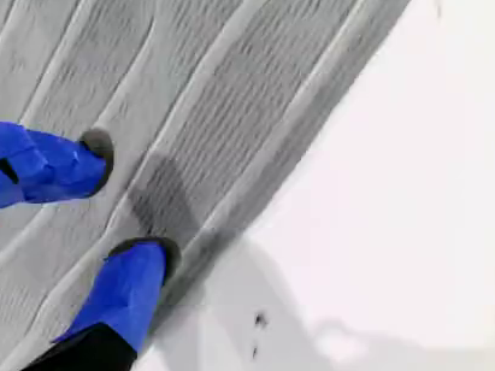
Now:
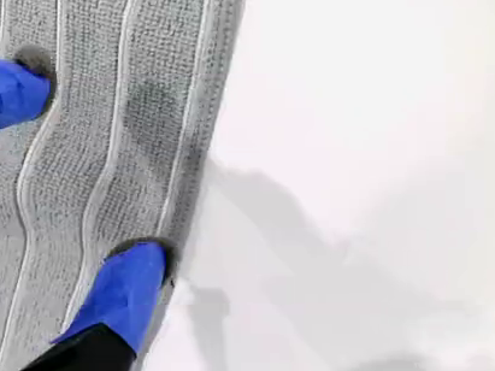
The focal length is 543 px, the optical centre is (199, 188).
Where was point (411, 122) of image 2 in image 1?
out of view
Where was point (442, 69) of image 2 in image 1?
out of view
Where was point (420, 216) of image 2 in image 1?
out of view
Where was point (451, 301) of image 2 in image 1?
out of view
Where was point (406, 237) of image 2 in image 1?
out of view
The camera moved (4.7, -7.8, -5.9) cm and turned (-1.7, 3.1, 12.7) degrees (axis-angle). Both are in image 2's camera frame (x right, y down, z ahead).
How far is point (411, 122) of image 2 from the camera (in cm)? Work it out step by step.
In image 1: out of view, so can't triangulate
Depth: about 14.2 cm
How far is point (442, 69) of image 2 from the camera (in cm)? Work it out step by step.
In image 1: out of view, so can't triangulate
Depth: about 13.7 cm
